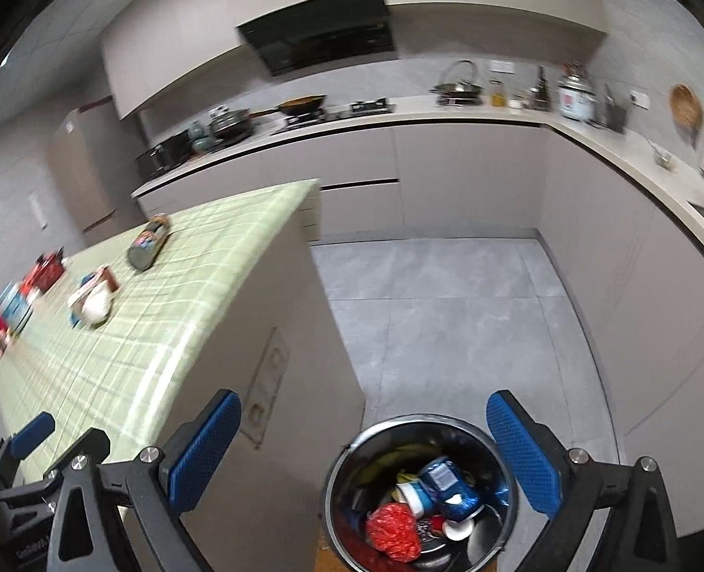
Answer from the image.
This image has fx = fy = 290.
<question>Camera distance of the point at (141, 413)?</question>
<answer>20 centimeters</answer>
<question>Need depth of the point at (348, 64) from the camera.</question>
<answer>157 centimeters</answer>
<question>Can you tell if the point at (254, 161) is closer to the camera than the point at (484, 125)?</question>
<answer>no</answer>
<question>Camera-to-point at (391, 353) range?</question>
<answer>123 centimeters</answer>
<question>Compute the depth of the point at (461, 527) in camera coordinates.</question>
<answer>32 centimeters</answer>
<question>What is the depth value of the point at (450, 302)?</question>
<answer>138 centimeters</answer>
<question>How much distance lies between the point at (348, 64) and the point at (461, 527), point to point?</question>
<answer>228 centimeters</answer>
